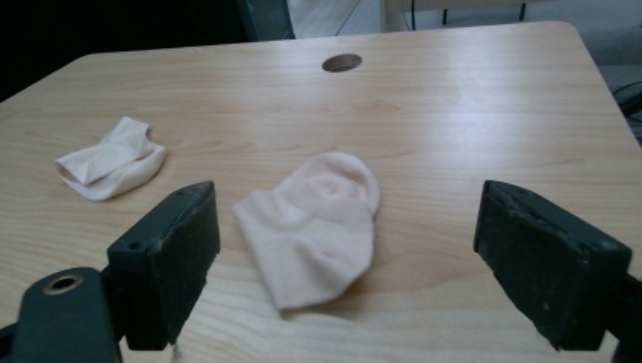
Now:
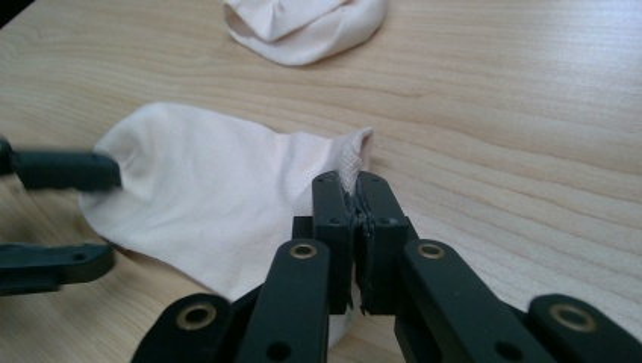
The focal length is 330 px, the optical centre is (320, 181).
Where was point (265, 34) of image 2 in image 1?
[83, 180]
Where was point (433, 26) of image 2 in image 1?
[187, 171]
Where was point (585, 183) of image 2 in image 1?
[220, 259]
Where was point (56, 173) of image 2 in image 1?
moved
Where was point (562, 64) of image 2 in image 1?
[238, 192]
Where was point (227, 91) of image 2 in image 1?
[48, 221]
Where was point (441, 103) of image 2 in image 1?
hidden
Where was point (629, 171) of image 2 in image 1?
[241, 250]
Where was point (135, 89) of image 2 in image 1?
out of view
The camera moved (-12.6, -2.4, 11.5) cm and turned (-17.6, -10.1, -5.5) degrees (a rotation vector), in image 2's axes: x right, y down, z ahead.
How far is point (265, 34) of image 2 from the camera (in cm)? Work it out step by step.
In image 1: (83, 180)
Lens distortion: small
With the camera's turn undone = (83, 180) rotated by (17.6, 10.1, 5.5) degrees = (158, 61)
Shift in x = 158 - 265 = -107 px
Pixels from centre = 158 - 320 = -162 px
Depth = (focal length * move right - pixels from centre * move ahead) / shift = (330 * (-12.6) - (-162) * 11.5) / (-107) = (-4158 - (-1863)) / (-107) = -2295 / (-107) = 21.4 cm
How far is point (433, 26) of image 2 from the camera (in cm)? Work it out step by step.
In image 1: (187, 171)
Lens distortion: small
With the camera's turn undone = (187, 171) rotated by (17.6, 10.1, 5.5) degrees = (251, 58)
Shift in x = 251 - 433 = -182 px
Pixels from centre = 251 - 320 = -69 px
Depth = (focal length * move right - pixels from centre * move ahead) / shift = (330 * (-12.6) - (-69) * 11.5) / (-182) = (-4158 - (-793.5)) / (-182) = -3364.5 / (-182) = 18.5 cm
